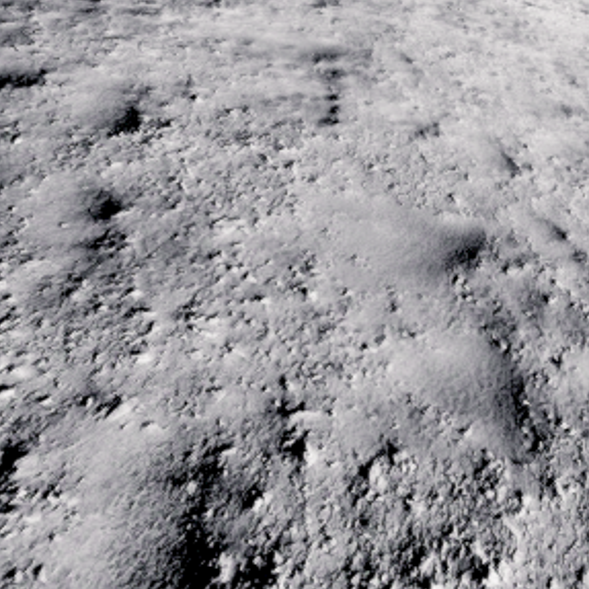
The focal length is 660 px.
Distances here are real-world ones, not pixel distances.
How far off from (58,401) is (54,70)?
153 inches

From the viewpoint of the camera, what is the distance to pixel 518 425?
395cm

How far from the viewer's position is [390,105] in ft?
24.9

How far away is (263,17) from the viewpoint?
28.7ft

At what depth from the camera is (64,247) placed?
4417 millimetres

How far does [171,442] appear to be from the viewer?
340cm

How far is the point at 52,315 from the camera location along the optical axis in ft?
12.9

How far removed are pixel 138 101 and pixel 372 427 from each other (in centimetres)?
392

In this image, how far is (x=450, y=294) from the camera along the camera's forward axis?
16.1ft

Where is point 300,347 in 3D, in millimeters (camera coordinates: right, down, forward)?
(68, 306, 4100)

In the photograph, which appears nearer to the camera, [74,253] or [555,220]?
[74,253]

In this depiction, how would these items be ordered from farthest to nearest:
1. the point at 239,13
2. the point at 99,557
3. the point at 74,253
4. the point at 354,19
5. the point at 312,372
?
the point at 354,19, the point at 239,13, the point at 74,253, the point at 312,372, the point at 99,557

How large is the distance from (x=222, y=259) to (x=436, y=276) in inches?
64.7

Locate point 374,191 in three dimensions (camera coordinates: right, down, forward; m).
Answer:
(0.76, -0.96, 5.93)

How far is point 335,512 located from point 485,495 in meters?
0.84

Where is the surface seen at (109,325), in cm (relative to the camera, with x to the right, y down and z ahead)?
(-100, 15, 394)

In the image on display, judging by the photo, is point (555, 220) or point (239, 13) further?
point (239, 13)

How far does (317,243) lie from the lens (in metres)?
5.05

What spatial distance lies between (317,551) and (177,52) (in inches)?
225

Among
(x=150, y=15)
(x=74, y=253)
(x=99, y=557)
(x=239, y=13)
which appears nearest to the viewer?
(x=99, y=557)

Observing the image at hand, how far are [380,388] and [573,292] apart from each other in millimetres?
2364

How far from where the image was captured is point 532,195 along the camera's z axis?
6675 mm

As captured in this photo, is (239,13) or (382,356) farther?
(239,13)
